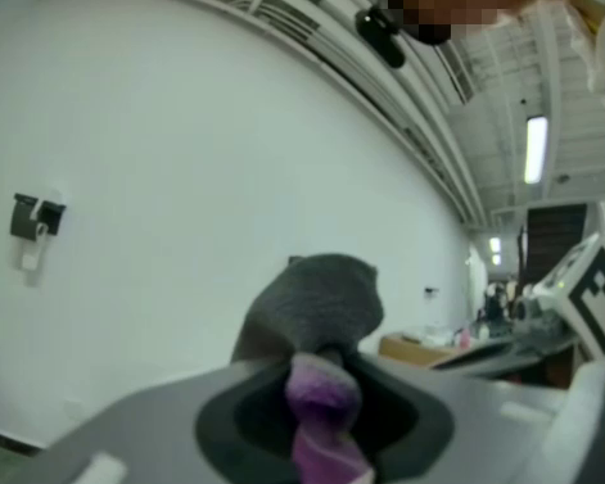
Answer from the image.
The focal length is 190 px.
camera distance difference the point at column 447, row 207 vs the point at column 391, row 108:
1.178 metres.
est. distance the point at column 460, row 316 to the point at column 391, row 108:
3.792 metres.
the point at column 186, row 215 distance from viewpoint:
0.688 metres.
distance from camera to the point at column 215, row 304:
0.710 metres.
